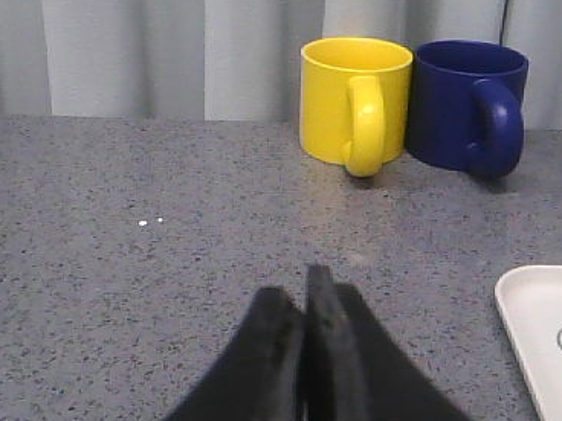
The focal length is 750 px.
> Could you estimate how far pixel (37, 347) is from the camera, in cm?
40.1cm
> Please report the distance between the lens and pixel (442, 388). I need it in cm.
37.3cm
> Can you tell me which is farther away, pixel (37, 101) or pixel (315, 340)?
pixel (37, 101)
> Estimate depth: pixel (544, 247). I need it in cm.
48.7cm
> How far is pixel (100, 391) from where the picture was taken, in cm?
37.1cm
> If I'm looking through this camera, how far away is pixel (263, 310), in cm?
10.9cm
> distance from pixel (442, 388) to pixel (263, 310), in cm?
28.6cm
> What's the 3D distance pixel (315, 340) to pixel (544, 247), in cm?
41.4cm
